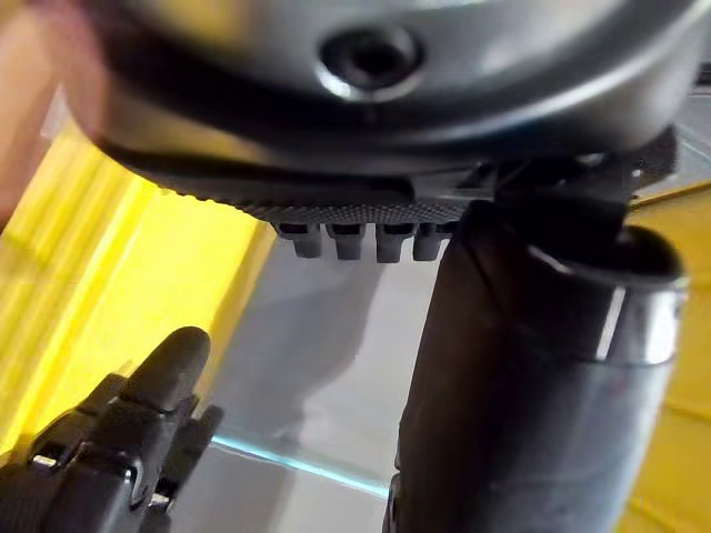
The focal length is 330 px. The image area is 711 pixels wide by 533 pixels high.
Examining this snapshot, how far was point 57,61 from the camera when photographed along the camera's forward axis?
0.050 m

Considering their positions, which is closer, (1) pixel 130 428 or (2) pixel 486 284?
(2) pixel 486 284

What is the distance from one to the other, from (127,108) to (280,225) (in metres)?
0.055

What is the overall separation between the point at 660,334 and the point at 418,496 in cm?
5.3

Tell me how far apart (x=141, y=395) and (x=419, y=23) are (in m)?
0.159

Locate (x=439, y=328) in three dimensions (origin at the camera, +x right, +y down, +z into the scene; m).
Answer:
(0.014, 0.009, 0.064)

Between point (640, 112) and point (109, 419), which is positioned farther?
point (109, 419)

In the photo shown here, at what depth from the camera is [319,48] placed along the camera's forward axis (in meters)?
0.045

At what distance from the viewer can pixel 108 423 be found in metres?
0.127

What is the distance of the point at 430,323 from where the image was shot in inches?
2.70

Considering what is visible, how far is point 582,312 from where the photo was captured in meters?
0.046

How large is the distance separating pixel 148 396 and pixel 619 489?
6.17 inches

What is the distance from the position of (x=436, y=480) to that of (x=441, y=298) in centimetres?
3.5

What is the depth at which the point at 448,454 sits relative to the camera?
0.198ft

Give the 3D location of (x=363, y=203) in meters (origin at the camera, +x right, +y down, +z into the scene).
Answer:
(-0.001, -0.017, 0.071)

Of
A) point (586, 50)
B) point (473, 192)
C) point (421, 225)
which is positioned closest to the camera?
point (586, 50)

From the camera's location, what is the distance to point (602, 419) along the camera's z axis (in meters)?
0.050

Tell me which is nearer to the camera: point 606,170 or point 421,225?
point 606,170

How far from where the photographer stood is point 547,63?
0.146 ft

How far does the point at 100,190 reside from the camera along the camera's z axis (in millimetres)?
139

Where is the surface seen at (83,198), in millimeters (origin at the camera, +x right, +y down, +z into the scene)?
(-120, -36, 138)

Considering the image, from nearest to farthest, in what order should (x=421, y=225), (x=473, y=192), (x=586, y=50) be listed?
1. (x=586, y=50)
2. (x=473, y=192)
3. (x=421, y=225)
